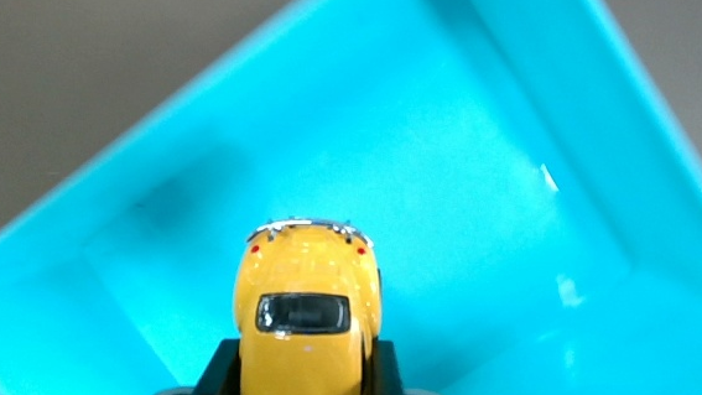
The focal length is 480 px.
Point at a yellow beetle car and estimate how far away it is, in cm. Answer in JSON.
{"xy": [306, 300], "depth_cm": 13.7}
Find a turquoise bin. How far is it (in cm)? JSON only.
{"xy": [450, 98], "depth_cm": 28.9}
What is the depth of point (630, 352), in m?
0.25
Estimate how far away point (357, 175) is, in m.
0.30
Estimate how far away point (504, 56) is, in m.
0.28
